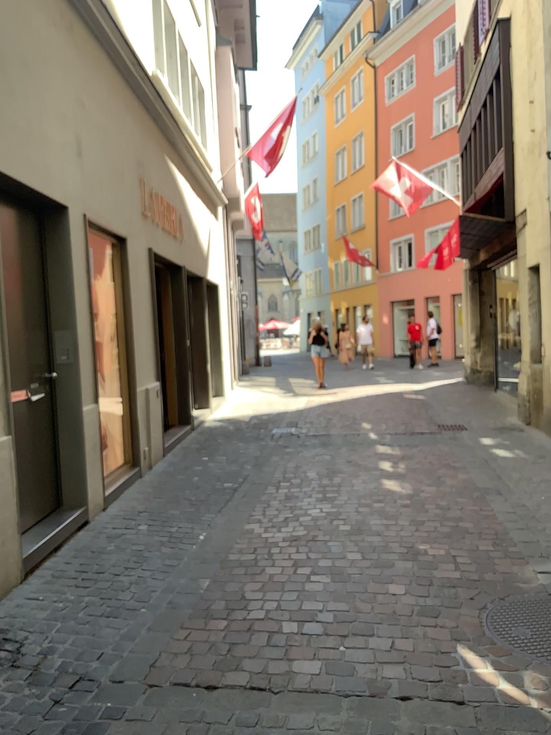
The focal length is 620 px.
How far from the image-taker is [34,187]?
12.7 feet

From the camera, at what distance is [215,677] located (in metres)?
2.51

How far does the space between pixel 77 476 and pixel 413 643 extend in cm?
283

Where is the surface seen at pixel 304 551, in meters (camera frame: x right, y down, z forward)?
(0.17, 1.15, 3.86)

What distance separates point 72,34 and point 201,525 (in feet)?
12.5

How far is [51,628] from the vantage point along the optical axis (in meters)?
2.97

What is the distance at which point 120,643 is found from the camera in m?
2.83

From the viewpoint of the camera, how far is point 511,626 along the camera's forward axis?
287 centimetres

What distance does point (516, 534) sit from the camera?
409 centimetres

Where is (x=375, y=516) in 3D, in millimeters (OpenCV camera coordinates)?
(720, 1098, 4504)

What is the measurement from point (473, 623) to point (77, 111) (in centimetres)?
440

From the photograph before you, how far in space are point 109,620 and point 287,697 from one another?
1117 mm

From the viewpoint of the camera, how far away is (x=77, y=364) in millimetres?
4555

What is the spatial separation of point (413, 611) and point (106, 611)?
1.53m

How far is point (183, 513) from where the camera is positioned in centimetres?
478

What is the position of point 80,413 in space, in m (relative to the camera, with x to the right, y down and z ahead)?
(-1.45, 0.36, 4.60)

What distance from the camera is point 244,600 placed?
3.20m
